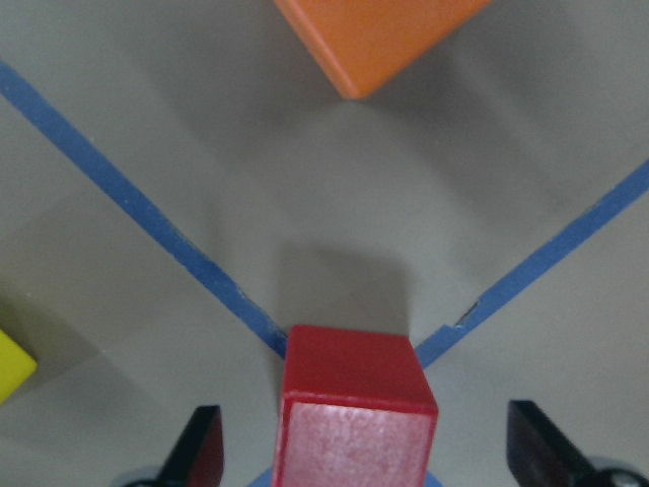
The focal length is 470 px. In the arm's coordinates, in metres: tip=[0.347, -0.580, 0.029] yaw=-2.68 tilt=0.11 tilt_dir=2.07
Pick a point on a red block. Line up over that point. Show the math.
Red block: at (359, 408)
Spot straight below the gripper: (361, 413)
Offset right in the image ≈ -0.002 m
Offset up in the image ≈ 0.010 m
Image right, in the arm's axes = (cos(yaw), sin(yaw)) = (cos(-2.68), sin(-2.68)) = (-0.895, -0.445)
Image up, in the arm's axes = (-sin(yaw), cos(yaw)) = (0.445, -0.895)
Move = offset right × image right + offset up × image up = -0.002 × (-0.895, -0.445) + 0.010 × (0.445, -0.895) = (0.006, -0.008) m
Goal = tip + move = (0.347, -0.580) + (0.006, -0.008) = (0.353, -0.588) m
Distance to move = √(0.006² + (-0.008)²) = 0.010 m
Already lined up (within 0.02 m)? 0.010 < 0.02, so yes
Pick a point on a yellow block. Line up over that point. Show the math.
Yellow block: at (16, 364)
Spot straight below the gripper: (361, 413)
Offset right in the image ≈ -0.132 m
Offset up in the image ≈ 0.009 m
Image right, in the arm's axes = (cos(yaw), sin(yaw)) = (cos(-2.68), sin(-2.68)) = (-0.895, -0.445)
Image up, in the arm's axes = (-sin(yaw), cos(yaw)) = (0.445, -0.895)
Move = offset right × image right + offset up × image up = -0.132 × (-0.895, -0.445) + 0.009 × (0.445, -0.895) = (0.122, 0.051) m
Goal = tip + move = (0.347, -0.580) + (0.122, 0.051) = (0.469, -0.529) m
Distance to move = √(0.122² + 0.051²) = 0.132 m
Already lined up (within 0.02 m)? 0.132 ≥ 0.02, so no
